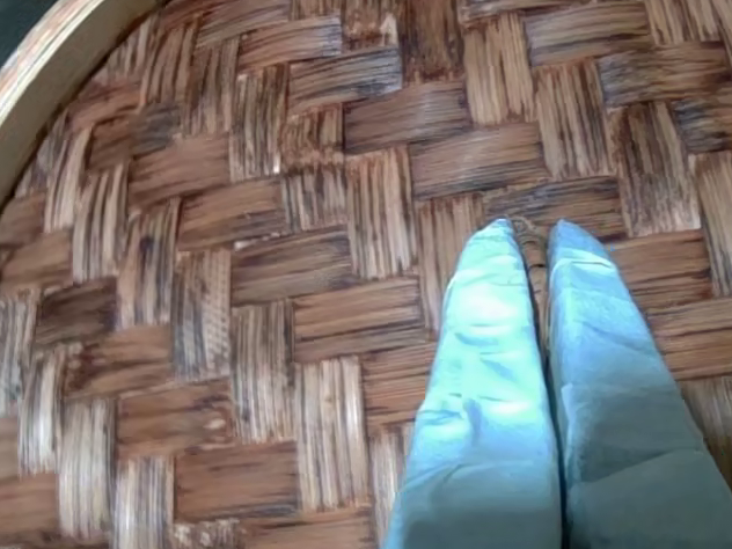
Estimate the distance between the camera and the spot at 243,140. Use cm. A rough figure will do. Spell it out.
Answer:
Nineteen centimetres
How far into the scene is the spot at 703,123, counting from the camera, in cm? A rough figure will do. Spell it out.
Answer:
Sixteen centimetres
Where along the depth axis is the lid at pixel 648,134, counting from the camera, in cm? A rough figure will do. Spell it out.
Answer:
Sixteen centimetres
